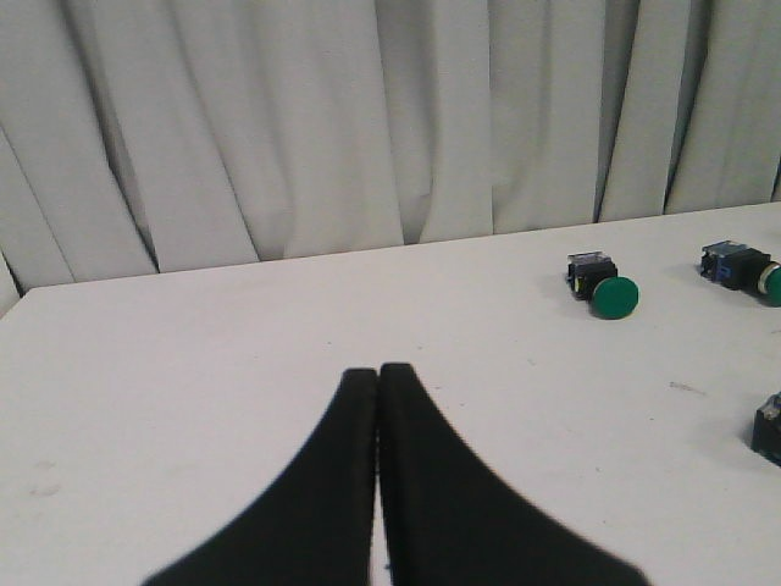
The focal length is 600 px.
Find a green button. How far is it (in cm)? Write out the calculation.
Position in the image: (616, 293)
Endpoints: (592, 297), (638, 297)
Size in pixels = 638 - 592 = 46 px
Physical size ≈ 3.7 cm
Distance = focal length × physical size / size in pixels = 600 × 3.7 / 46 = 48.3 cm
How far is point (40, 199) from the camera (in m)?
0.616
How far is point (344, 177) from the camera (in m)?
0.633
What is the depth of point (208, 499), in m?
0.371
